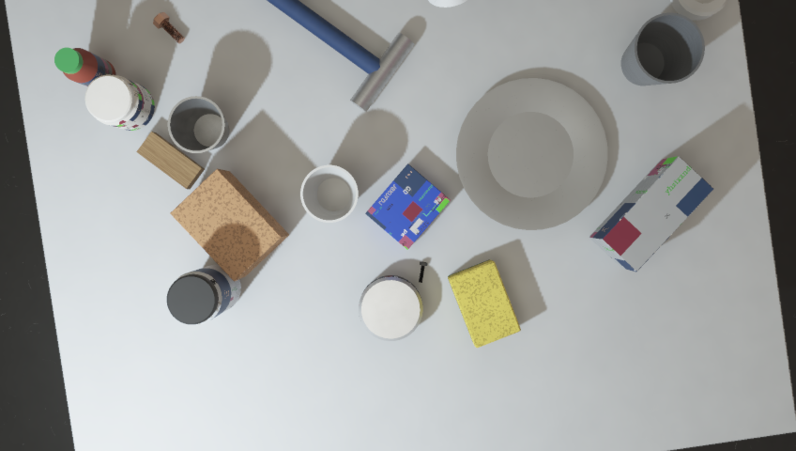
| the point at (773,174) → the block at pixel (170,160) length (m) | 1.304 |
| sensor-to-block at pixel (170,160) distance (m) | 1.143 |
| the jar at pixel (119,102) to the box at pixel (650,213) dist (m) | 0.677 |
